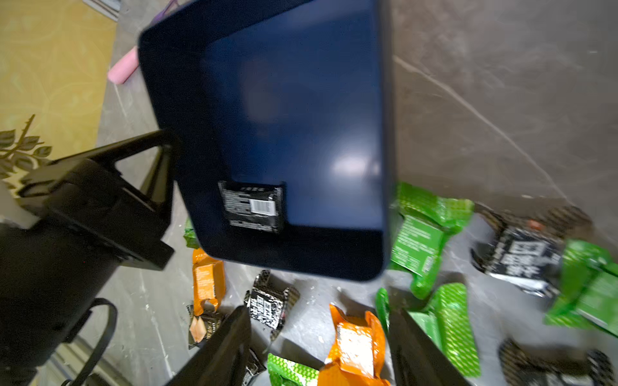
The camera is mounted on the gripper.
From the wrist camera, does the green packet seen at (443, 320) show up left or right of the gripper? right
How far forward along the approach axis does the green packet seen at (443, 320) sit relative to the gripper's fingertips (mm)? approx. 60mm
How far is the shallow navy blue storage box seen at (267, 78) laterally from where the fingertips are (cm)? left 4.5cm
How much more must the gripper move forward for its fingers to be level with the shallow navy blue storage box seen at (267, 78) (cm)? approx. 16.3cm
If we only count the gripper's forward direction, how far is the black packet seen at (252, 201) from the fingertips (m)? approx. 0.148m
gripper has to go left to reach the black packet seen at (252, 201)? yep
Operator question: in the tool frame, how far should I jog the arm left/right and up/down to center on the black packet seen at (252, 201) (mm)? left 70mm, down 27mm
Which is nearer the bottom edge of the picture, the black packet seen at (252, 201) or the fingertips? the fingertips
